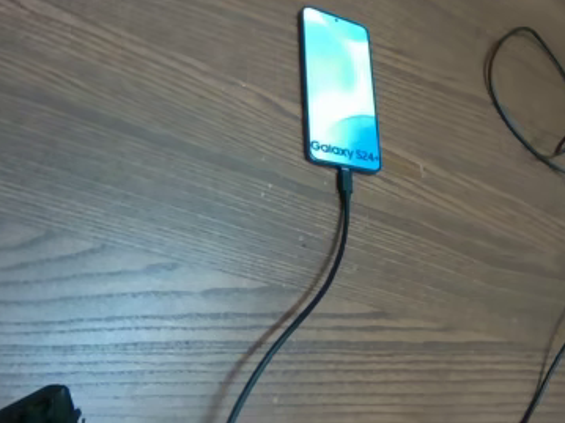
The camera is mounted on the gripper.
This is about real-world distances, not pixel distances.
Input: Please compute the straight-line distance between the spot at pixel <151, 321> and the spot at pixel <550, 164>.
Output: The actual distance between the spot at pixel <151, 321> and the spot at pixel <550, 164> is close to 0.506 m.
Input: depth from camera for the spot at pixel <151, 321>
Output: From the look of it, the spot at pixel <151, 321> is 0.336 m from the camera.
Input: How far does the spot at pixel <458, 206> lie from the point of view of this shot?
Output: From the lens, the spot at pixel <458, 206> is about 0.503 m away.
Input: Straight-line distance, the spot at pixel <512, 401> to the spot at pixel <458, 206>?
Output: The spot at pixel <512, 401> and the spot at pixel <458, 206> sit about 0.194 m from each other.
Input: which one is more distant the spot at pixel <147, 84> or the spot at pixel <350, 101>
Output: Of the pair the spot at pixel <147, 84> and the spot at pixel <350, 101>, the one farther out is the spot at pixel <350, 101>.
